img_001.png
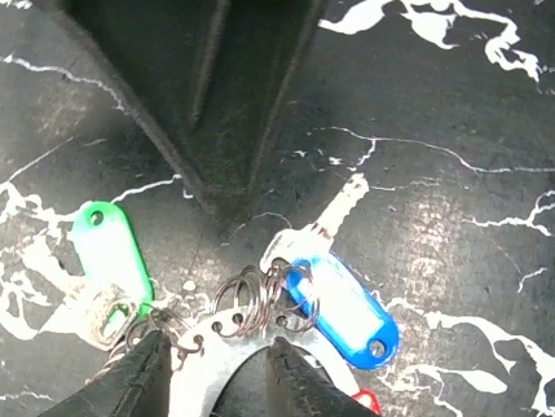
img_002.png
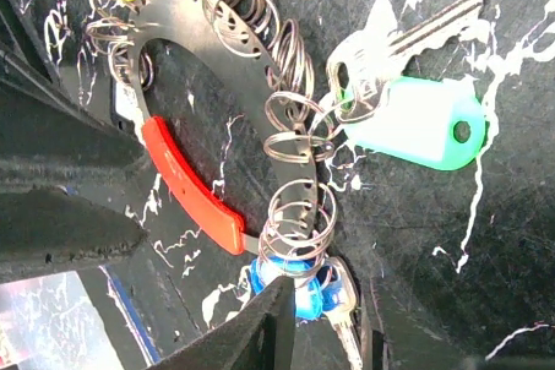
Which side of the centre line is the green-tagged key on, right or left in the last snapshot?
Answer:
right
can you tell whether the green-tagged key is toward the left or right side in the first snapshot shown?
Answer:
left
